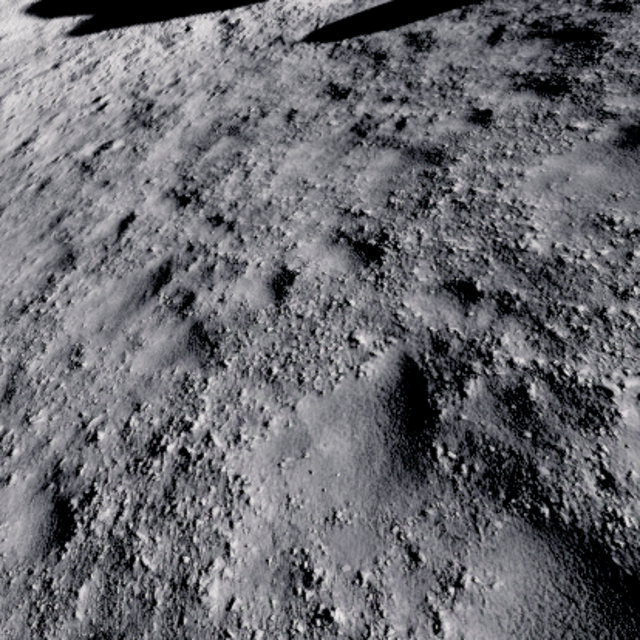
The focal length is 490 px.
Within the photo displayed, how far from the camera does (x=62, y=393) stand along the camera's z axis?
5.27 m

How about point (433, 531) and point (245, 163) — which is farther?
point (245, 163)

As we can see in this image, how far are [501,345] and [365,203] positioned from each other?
3.11m

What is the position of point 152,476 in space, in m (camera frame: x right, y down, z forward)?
(-1.45, 1.35, 4.06)

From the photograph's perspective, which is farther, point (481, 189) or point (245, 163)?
point (245, 163)

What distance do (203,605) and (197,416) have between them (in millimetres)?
1698

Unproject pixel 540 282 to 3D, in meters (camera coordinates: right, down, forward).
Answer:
(1.89, -0.32, 4.60)

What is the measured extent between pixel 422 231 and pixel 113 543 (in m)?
4.40

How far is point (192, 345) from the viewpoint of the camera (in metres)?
5.31

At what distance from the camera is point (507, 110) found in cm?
747

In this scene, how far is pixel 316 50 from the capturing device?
1347 cm

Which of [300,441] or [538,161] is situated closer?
[300,441]

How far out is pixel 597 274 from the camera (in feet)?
14.7

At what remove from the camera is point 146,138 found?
37.6ft

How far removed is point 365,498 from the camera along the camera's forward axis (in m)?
3.46

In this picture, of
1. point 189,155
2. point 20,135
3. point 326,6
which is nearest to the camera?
point 189,155

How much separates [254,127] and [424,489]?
345 inches

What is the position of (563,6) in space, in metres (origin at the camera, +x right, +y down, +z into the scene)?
(4.59, -5.99, 10.36)

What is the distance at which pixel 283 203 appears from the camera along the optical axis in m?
7.29

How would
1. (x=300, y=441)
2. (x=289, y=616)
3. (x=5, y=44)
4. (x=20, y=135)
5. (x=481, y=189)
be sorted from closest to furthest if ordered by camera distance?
(x=289, y=616) → (x=300, y=441) → (x=481, y=189) → (x=20, y=135) → (x=5, y=44)

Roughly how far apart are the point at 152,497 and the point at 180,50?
57.8ft

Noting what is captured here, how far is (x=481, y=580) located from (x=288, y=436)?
1.72 metres

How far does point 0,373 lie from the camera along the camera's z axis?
231 inches
